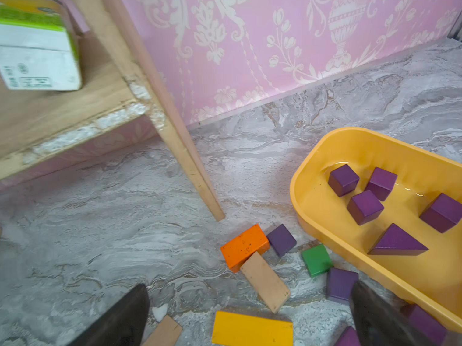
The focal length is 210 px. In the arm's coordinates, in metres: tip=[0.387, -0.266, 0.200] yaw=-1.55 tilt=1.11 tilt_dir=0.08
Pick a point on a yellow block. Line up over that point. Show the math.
Yellow block: at (252, 333)
Going straight down, the gripper lands at: (269, 319)
Offset right in the picture ≈ -0.019 m
Offset up in the picture ≈ -0.012 m
Picture right, in the arm's axes = (cos(yaw), sin(yaw)) = (cos(-1.55), sin(-1.55)) = (0.021, -1.000)
Picture up, in the arm's axes = (-sin(yaw), cos(yaw)) = (1.000, 0.021)
Move = offset right × picture right + offset up × picture up = -0.019 × (0.021, -1.000) + (-0.012) × (1.000, 0.021) = (-0.012, 0.019) m
Target = tip + move = (0.387, -0.266) + (-0.012, 0.019) = (0.375, -0.247) m
Length of the move = √((-0.012)² + 0.019²) = 0.022 m
Lined up before moving (within 0.02 m)? 0.022 ≥ 0.02, so no
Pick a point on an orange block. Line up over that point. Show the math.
Orange block: at (245, 247)
Going straight down, the gripper lands at: (269, 319)
Offset right in the picture ≈ -0.025 m
Offset up in the picture ≈ 0.073 m
Picture right, in the arm's axes = (cos(yaw), sin(yaw)) = (cos(-1.55), sin(-1.55)) = (0.021, -1.000)
Picture up, in the arm's axes = (-sin(yaw), cos(yaw)) = (1.000, 0.021)
Move = offset right × picture right + offset up × picture up = -0.025 × (0.021, -1.000) + 0.073 × (1.000, 0.021) = (0.072, 0.027) m
Target = tip + move = (0.387, -0.266) + (0.072, 0.027) = (0.459, -0.239) m
Length of the move = √(0.072² + 0.027²) = 0.077 m
Lined up before moving (within 0.02 m)? 0.077 ≥ 0.02, so no
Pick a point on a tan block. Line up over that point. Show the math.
Tan block: at (265, 282)
Going straight down, the gripper lands at: (269, 319)
Offset right in the picture ≈ -0.002 m
Offset up in the picture ≈ 0.033 m
Picture right, in the arm's axes = (cos(yaw), sin(yaw)) = (cos(-1.55), sin(-1.55)) = (0.021, -1.000)
Picture up, in the arm's axes = (-sin(yaw), cos(yaw)) = (1.000, 0.021)
Move = offset right × picture right + offset up × picture up = -0.002 × (0.021, -1.000) + 0.033 × (1.000, 0.021) = (0.033, 0.003) m
Target = tip + move = (0.387, -0.266) + (0.033, 0.003) = (0.420, -0.263) m
Length of the move = √(0.033² + 0.003²) = 0.033 m
Lined up before moving (within 0.02 m)? 0.033 ≥ 0.02, so no
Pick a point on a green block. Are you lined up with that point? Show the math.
Green block: at (316, 260)
Going straight down, the gripper lands at: (269, 319)
Offset right in the picture ≈ 0.063 m
Offset up in the picture ≈ 0.058 m
Picture right, in the arm's axes = (cos(yaw), sin(yaw)) = (cos(-1.55), sin(-1.55)) = (0.021, -1.000)
Picture up, in the arm's axes = (-sin(yaw), cos(yaw)) = (1.000, 0.021)
Move = offset right × picture right + offset up × picture up = 0.063 × (0.021, -1.000) + 0.058 × (1.000, 0.021) = (0.059, -0.062) m
Target = tip + move = (0.387, -0.266) + (0.059, -0.062) = (0.446, -0.328) m
Length of the move = √(0.059² + (-0.062)²) = 0.086 m
Lined up (within 0.02 m)? 0.086 ≥ 0.02, so no
